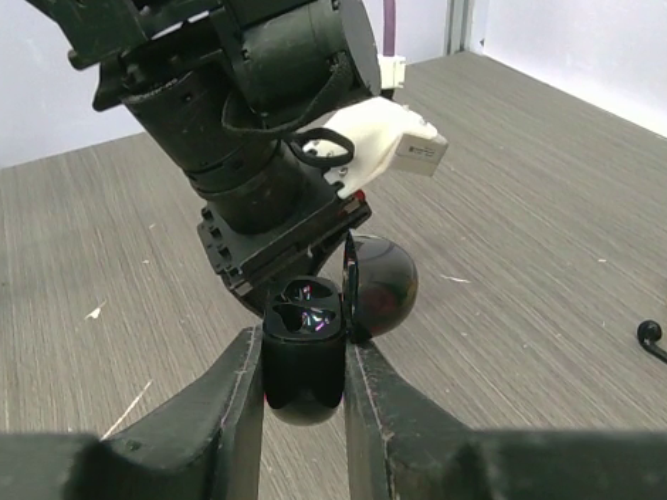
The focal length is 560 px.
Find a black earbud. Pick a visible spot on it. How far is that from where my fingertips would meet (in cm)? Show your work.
Where the fingertips would meet: at (305, 343), depth ≈ 14.9 cm
Black earbud: at (650, 333), depth ≈ 37.8 cm
Ahead = object depth - fingertip depth = 37.8 - 14.9 = 22.9 cm
Right of the fingertips ≈ 23.3 cm
Down from the fingertips ≈ 2.1 cm
Straight-line distance = √(ahead² + right² + down²) = √(22.9² + 23.3² + 2.1²) = 32.7 cm
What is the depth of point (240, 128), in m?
0.265
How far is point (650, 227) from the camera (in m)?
0.483
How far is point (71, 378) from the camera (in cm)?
39.8
